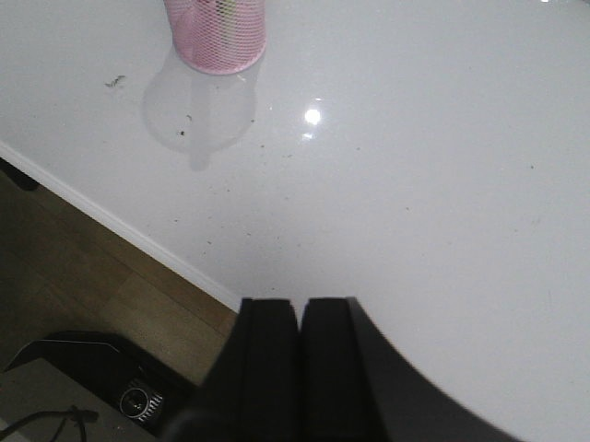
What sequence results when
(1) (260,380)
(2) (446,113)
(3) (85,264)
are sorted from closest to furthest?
(1) (260,380)
(2) (446,113)
(3) (85,264)

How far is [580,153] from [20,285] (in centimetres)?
113.0

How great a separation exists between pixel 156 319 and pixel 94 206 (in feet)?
2.54

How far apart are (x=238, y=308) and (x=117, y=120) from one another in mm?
182

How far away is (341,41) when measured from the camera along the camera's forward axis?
0.41m

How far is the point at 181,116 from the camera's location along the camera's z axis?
373 mm

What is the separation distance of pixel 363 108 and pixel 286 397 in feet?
1.09

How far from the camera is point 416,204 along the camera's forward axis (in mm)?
355

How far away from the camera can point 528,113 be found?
39.0 cm

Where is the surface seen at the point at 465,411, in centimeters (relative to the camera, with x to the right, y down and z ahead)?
(2.9, 3.3, 7.6)

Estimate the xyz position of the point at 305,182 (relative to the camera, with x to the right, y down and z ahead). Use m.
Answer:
(0.011, -0.022, 0.357)

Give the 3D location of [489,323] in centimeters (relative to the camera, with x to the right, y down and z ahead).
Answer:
(14.1, 8.1, 32.5)

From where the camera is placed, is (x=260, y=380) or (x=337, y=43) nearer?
(x=260, y=380)

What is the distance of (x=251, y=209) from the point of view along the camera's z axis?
1.139 ft

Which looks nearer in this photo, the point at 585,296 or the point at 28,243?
the point at 585,296

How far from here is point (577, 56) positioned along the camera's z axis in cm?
41.4

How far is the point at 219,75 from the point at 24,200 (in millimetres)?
970

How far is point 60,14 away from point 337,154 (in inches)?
10.81

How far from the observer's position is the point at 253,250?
0.34 meters

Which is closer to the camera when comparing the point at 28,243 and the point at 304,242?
the point at 304,242

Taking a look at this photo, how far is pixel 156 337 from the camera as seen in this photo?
3.410 feet

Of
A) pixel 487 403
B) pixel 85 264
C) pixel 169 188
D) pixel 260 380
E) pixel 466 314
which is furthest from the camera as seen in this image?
pixel 85 264

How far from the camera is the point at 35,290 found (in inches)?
41.88
